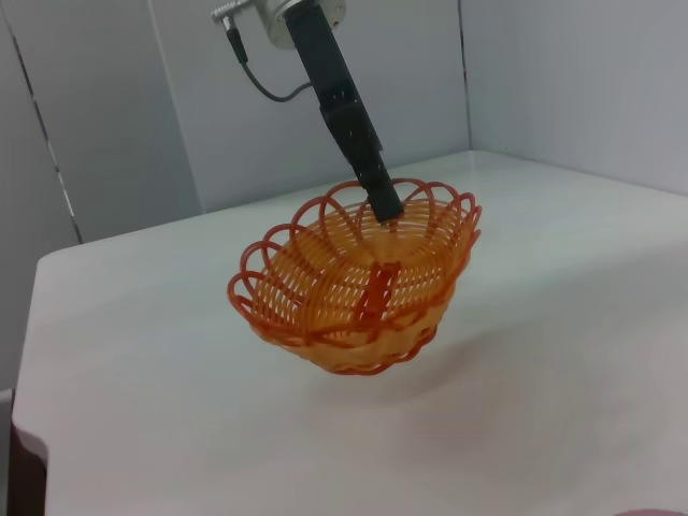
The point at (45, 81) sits 93 cm from the camera.
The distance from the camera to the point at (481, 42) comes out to 86 cm.
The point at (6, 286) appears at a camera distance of 102 cm.
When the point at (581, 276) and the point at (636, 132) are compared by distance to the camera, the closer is the point at (581, 276).
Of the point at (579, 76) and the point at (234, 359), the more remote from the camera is the point at (579, 76).
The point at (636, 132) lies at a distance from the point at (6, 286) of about 91 cm.
